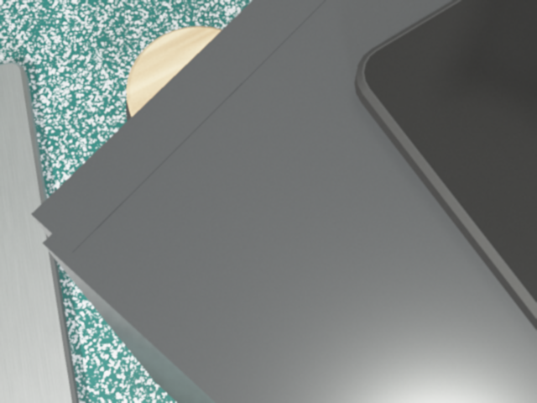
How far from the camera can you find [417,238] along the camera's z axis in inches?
9.06

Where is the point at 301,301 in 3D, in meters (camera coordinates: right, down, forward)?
(0.009, 0.026, 0.224)

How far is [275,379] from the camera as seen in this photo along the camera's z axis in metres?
0.217

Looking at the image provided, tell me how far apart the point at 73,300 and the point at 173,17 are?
186 millimetres

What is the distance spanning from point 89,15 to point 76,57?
30 millimetres

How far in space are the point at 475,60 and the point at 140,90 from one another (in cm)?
20.7

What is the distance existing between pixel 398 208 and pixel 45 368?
11.19 inches

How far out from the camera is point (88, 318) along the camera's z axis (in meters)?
0.479

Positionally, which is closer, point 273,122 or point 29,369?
point 273,122

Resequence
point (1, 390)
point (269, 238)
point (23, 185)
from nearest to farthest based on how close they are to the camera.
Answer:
point (269, 238)
point (1, 390)
point (23, 185)

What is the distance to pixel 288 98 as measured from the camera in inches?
9.60

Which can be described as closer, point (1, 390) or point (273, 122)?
point (273, 122)

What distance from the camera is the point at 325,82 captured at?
0.246 meters

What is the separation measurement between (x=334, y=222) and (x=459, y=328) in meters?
0.042

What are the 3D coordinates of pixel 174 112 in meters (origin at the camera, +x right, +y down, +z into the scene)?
(-0.026, -0.025, 0.242)

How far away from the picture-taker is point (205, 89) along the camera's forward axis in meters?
0.244

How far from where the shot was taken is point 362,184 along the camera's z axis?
0.772 ft

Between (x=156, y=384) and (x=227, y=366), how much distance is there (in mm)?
259

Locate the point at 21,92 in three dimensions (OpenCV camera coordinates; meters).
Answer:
(-0.145, -0.064, 0.512)

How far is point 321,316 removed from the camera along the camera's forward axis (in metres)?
0.223

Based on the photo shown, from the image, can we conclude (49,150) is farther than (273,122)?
Yes

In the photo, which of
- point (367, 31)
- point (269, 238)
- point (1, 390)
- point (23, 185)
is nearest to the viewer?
point (269, 238)

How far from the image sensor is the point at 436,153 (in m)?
0.229
